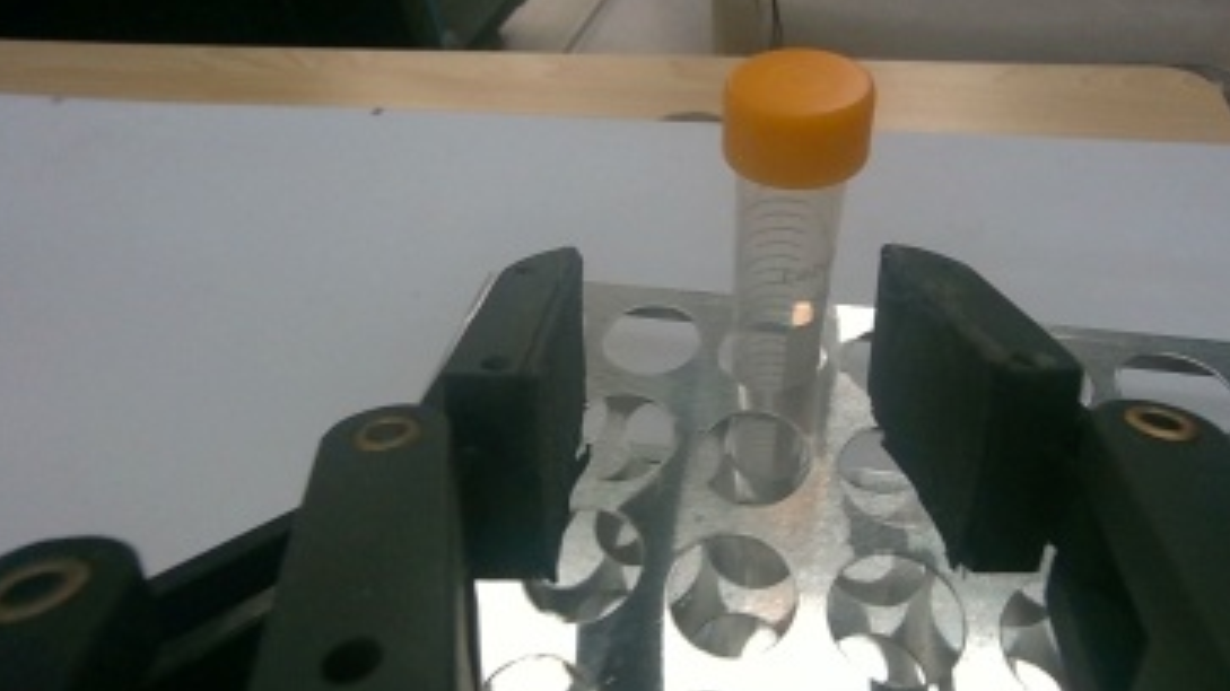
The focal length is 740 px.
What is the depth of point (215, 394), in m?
0.24
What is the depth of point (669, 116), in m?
0.37
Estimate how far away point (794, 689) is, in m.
0.09
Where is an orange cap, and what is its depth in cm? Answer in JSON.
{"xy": [801, 99], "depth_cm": 9.8}
